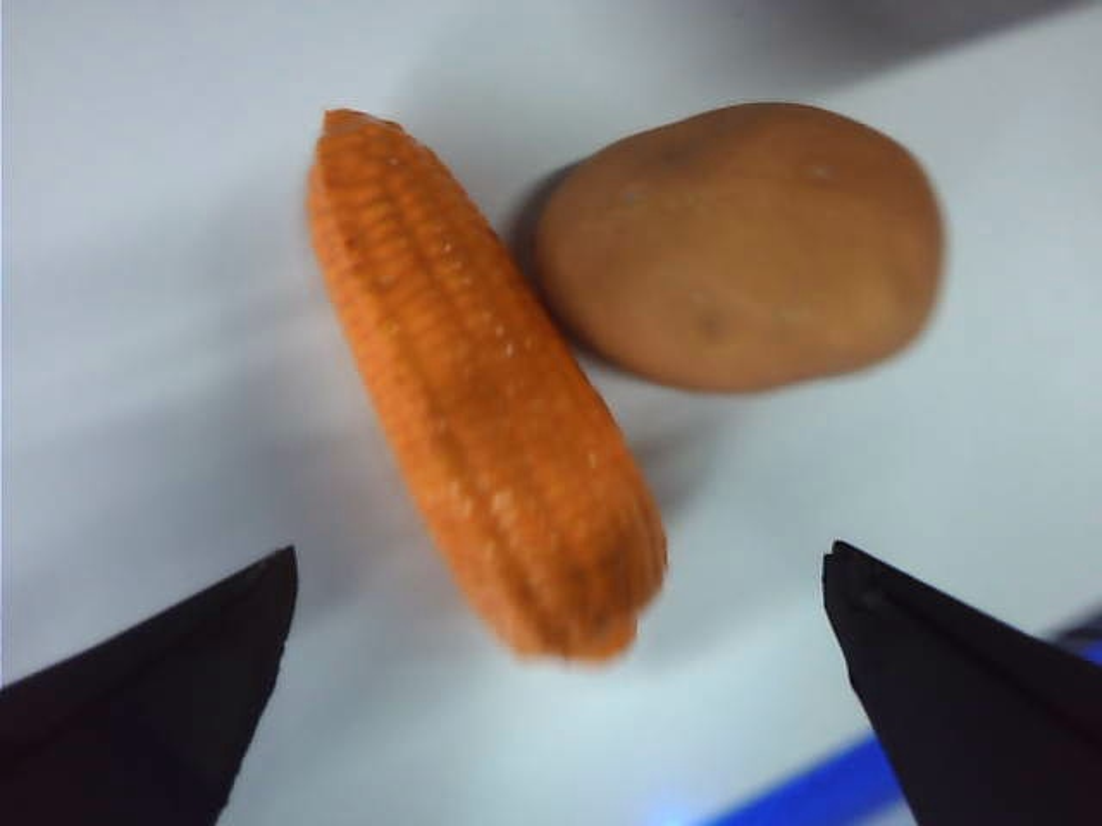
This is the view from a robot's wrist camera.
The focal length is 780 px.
### If you packed items into a bag while scanning the picture left to right, would the potato near (739, 241) go in after the corn near (481, 379)?
yes

### Scanning the image like a line of English text, which would you come to first, the potato near (739, 241) or the corn near (481, 379)?
the corn

